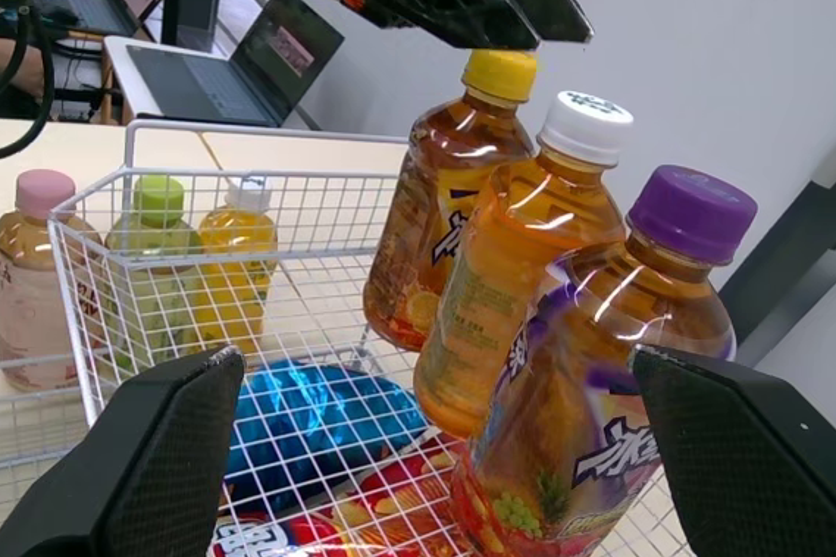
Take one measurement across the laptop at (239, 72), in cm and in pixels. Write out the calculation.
Real size ≈ 34.2 cm
Opposite edges: (159, 106), (337, 32)
Apparent size = √((337 - 159)² + (106 - 32)²) = 193 px
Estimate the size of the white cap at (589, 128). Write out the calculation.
Real size ≈ 2.8 cm
Opposite edges: (548, 112), (623, 142)
Apparent size = √((623 - 548)² + (142 - 112)²) = 81 px
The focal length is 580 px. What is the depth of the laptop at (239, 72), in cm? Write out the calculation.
Distance = focal length · real size / apparent size = 580 · 34.2 / 193 = 102.8 cm
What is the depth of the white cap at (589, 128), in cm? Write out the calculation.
Distance = focal length · real size / apparent size = 580 · 2.8 / 81 = 20.0 cm
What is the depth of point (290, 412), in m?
0.314
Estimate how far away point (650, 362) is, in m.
0.098
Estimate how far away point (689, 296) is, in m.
0.162
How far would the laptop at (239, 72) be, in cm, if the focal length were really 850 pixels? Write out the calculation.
Distance = focal length · real size / apparent size = 850 · 34.2 / 193 = 150.6 cm
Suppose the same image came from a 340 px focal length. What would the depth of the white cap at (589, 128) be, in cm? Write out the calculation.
Distance = focal length · real size / apparent size = 340 · 2.8 / 81 = 11.8 cm
